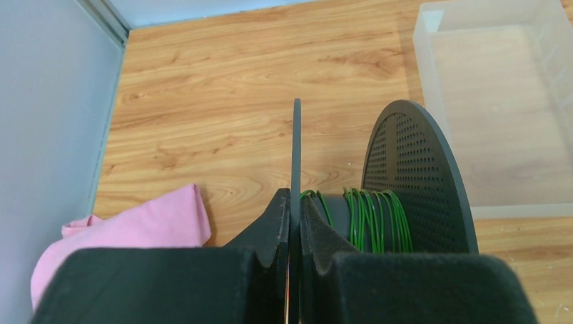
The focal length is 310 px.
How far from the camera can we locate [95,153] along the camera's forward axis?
0.490m

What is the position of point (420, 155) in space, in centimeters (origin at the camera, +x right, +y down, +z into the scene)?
(6.4, -0.3, 14.4)

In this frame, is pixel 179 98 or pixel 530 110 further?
pixel 179 98

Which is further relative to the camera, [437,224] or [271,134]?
[271,134]

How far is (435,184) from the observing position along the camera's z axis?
0.427 ft

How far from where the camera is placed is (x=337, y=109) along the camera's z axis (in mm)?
437

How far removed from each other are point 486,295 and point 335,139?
0.393m

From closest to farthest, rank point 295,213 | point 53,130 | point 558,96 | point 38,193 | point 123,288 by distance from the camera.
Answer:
point 123,288
point 295,213
point 558,96
point 38,193
point 53,130

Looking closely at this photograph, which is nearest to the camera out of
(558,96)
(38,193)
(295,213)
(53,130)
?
(295,213)

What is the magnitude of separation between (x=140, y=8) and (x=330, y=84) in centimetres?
37.7

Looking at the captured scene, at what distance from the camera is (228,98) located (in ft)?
1.562

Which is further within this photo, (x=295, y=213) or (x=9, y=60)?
(x=9, y=60)

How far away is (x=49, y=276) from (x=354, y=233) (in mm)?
405

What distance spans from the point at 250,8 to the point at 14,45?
0.341 m

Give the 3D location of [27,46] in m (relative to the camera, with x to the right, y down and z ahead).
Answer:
(-0.344, -0.154, 0.417)

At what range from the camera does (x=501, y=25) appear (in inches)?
17.31

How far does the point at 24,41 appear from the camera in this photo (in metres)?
0.413

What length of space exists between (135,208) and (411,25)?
47.8 centimetres

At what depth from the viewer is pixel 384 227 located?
0.155 metres

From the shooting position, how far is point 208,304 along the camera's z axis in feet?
0.102

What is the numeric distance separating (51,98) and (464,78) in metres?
0.585

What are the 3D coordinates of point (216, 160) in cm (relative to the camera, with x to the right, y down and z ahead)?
(-9.8, -0.3, 43.7)

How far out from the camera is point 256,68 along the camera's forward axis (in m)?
0.490
